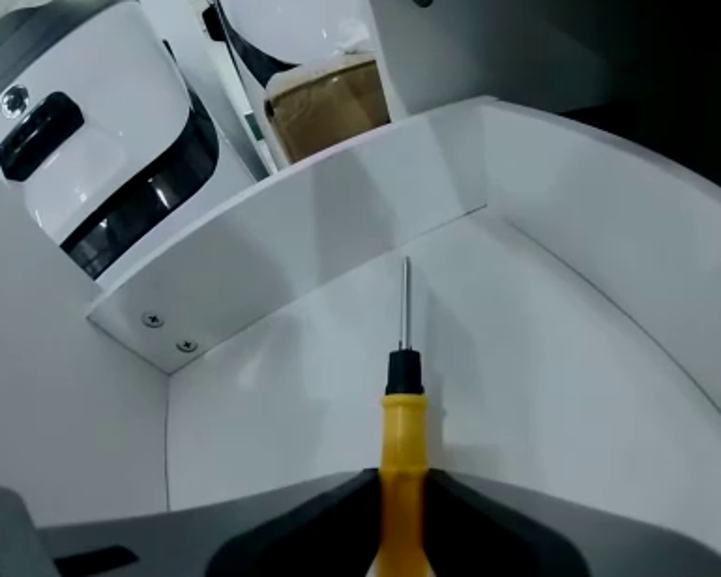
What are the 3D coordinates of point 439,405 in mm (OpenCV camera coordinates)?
(37, 55, 123)

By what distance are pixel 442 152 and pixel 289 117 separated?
0.17m

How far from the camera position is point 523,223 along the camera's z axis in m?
0.18

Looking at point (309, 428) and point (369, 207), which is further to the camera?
point (369, 207)

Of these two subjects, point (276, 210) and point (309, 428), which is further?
point (276, 210)

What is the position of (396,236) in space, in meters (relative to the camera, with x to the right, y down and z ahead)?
(0.025, -0.038, 0.204)

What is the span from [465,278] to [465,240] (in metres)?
0.04

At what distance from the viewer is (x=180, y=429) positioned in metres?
0.17

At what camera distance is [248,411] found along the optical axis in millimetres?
158

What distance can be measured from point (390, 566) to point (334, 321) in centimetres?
13.7

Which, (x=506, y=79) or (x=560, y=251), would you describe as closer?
(x=560, y=251)

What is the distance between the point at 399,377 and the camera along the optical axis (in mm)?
111

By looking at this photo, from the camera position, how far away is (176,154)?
1.620ft

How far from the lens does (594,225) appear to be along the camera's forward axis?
0.390 feet

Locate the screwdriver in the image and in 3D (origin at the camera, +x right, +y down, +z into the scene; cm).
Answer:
(403, 489), at (1.5, 7.6, 9.0)

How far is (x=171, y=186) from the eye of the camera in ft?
1.65

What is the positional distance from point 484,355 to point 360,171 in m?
0.13

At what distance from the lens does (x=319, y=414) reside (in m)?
0.14
